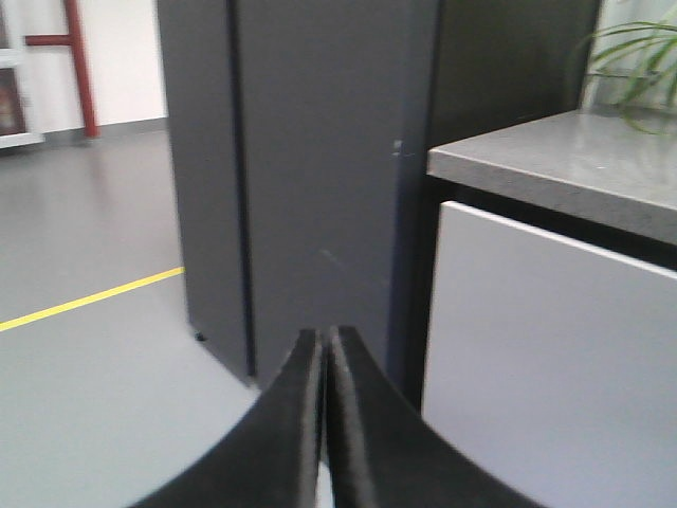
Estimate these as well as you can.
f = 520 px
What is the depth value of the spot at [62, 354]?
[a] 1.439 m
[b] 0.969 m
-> [a] 1.439 m
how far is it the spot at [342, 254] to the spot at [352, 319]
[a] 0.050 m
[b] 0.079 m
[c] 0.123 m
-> [c] 0.123 m
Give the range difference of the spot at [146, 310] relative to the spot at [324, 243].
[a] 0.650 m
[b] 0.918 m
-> [b] 0.918 m
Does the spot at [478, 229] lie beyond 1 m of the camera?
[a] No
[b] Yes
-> [a] No
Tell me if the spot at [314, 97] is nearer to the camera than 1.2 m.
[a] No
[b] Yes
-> [b] Yes
